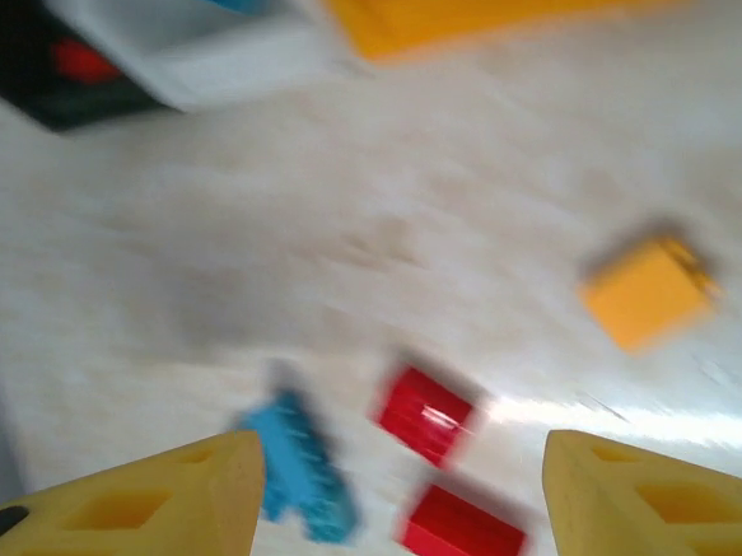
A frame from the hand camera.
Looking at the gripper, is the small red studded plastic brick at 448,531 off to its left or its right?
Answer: Right.
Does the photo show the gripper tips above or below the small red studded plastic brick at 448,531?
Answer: Above.
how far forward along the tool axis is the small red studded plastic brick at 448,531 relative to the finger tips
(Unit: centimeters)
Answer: About 10.3 centimeters.
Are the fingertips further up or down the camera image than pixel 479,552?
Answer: Up.
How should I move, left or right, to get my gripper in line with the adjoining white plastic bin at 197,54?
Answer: Left.
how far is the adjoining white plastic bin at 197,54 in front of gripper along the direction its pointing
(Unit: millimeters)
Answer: About 185 millimeters.
